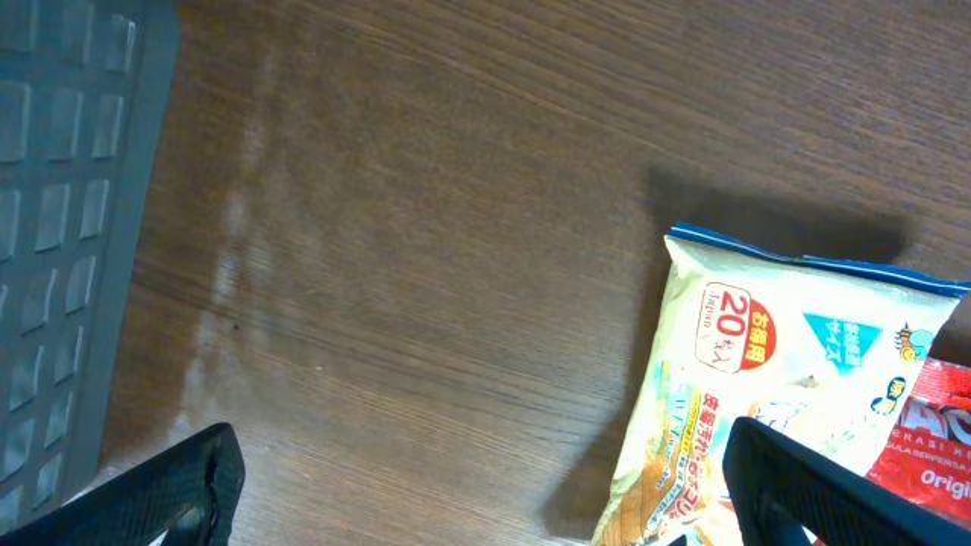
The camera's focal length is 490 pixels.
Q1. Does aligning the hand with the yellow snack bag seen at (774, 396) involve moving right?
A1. Yep

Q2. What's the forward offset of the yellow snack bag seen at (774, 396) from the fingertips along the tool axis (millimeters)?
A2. 99 mm

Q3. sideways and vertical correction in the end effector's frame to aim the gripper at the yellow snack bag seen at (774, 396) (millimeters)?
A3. Right: 127 mm, down: 71 mm

